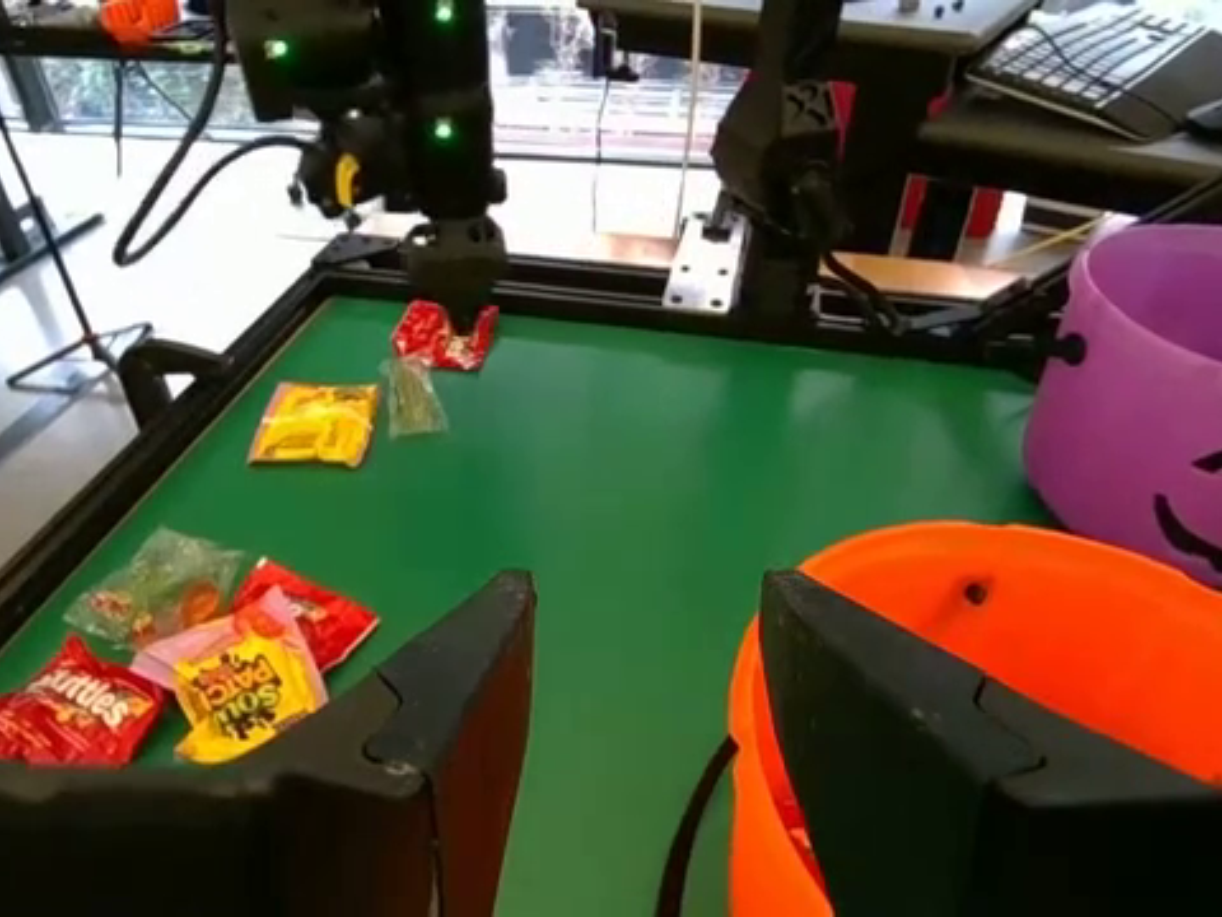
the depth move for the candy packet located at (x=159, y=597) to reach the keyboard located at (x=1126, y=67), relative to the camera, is farther
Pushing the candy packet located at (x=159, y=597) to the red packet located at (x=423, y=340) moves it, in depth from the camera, farther
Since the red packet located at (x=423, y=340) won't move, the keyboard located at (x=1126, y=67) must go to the left in the image to meet it.
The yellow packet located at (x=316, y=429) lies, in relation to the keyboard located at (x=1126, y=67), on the left side of it in the image.
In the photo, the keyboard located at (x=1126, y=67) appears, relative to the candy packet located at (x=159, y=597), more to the right.
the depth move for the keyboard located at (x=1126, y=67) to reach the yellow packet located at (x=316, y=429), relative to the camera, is closer
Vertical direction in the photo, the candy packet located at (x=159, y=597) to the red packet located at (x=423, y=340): up.
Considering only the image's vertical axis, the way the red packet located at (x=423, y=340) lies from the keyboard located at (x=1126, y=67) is down.
